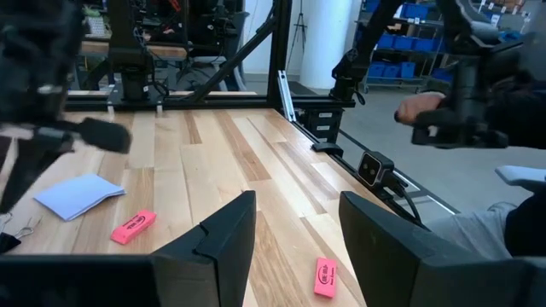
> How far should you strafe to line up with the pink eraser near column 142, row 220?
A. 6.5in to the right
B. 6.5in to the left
B
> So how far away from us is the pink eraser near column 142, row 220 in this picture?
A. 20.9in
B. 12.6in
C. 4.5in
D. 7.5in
B
